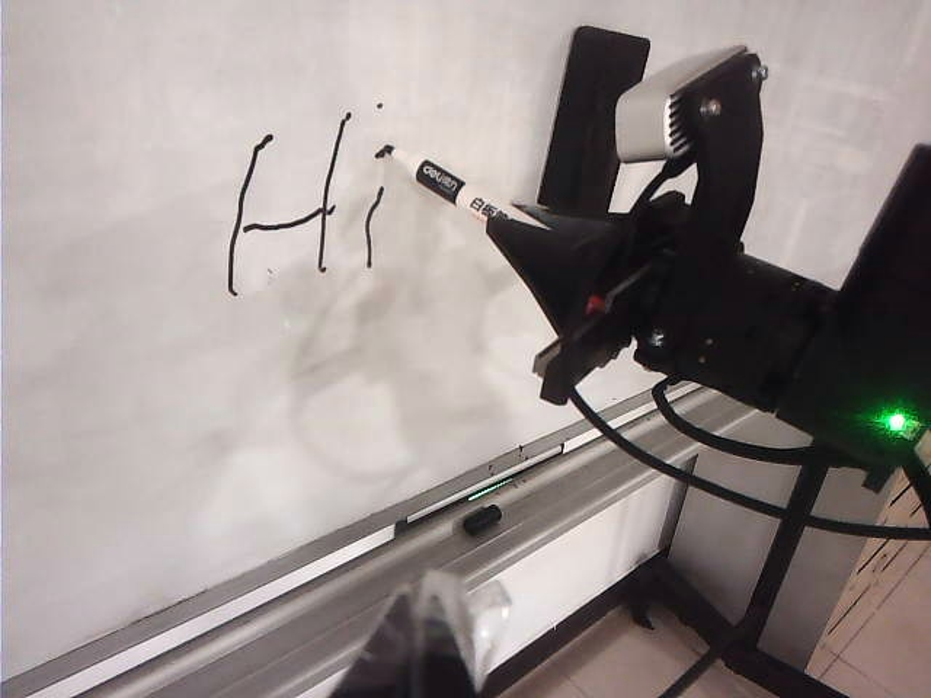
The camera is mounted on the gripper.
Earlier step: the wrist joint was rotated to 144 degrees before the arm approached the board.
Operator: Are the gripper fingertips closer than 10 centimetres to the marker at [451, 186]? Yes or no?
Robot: No.
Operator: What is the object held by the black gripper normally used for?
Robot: Writing on whiteboards
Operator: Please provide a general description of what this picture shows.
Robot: A black robotic gripper holds a marker in front of a whiteboard on which the word "Hi" is written in black, with a metal ledge below and a green light glowing at the right.
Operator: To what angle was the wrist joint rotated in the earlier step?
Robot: The wrist joint was rotated to 144 degrees.
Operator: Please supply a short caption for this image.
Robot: Robot writing a greeting on a whiteboard
